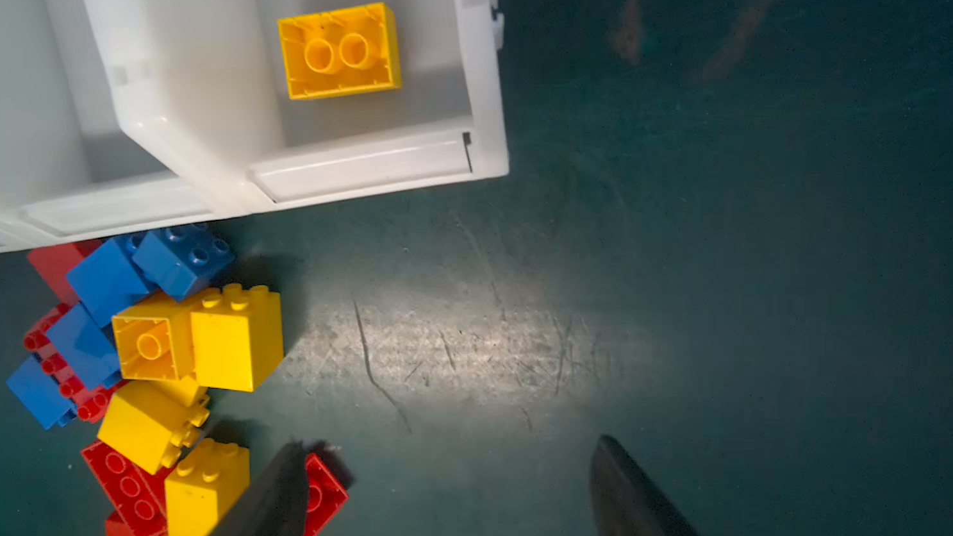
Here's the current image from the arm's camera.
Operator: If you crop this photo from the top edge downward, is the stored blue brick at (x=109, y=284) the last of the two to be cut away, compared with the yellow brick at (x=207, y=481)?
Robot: No.
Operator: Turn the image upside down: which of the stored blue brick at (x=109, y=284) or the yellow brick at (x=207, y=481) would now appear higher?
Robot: The yellow brick.
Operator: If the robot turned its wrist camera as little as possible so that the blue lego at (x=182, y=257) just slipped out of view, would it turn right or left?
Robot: Right.
